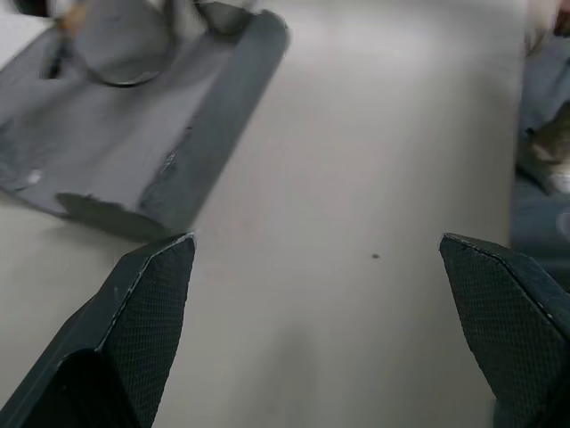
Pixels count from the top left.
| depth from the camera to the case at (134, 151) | 19 centimeters |
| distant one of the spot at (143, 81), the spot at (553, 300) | the spot at (143, 81) |
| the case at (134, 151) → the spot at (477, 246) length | 17 centimeters |
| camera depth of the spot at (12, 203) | 17 centimeters |
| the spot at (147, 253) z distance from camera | 8 centimeters |
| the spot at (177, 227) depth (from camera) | 15 centimeters |
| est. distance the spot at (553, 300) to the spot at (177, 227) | 13 centimeters |
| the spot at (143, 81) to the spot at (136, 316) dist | 19 centimeters |
